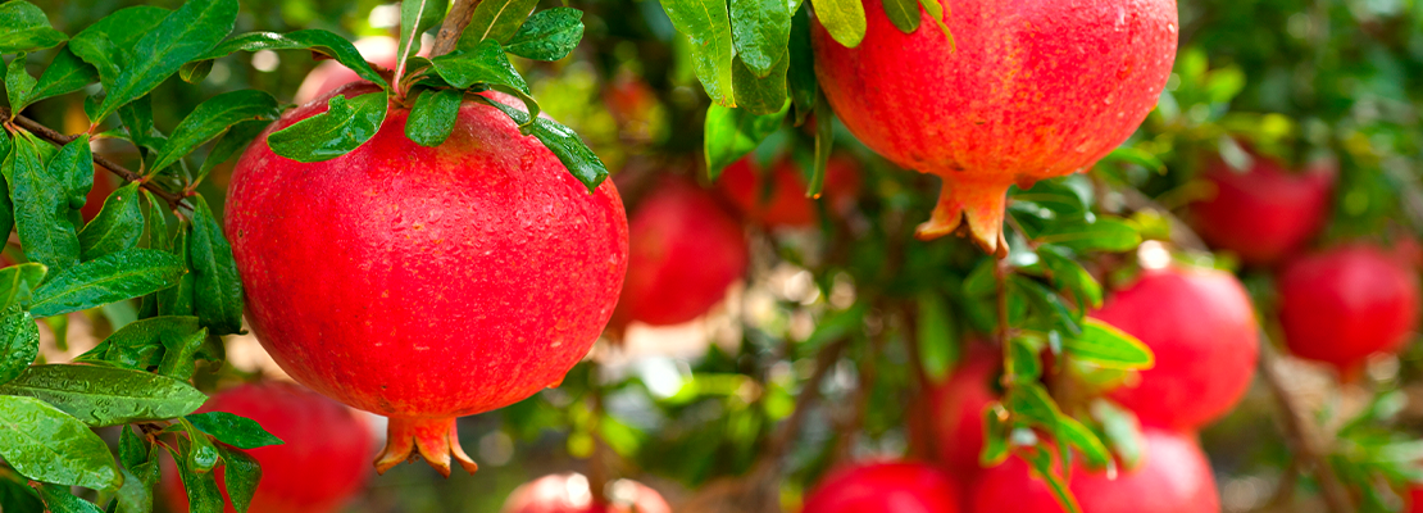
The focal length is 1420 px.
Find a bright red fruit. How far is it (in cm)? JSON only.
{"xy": [426, 269], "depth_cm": 34.8}
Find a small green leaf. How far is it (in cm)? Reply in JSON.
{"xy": [107, 281], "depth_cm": 34.2}
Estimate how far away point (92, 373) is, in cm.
34.1
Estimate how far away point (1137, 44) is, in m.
0.373
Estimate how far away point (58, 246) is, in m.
0.346
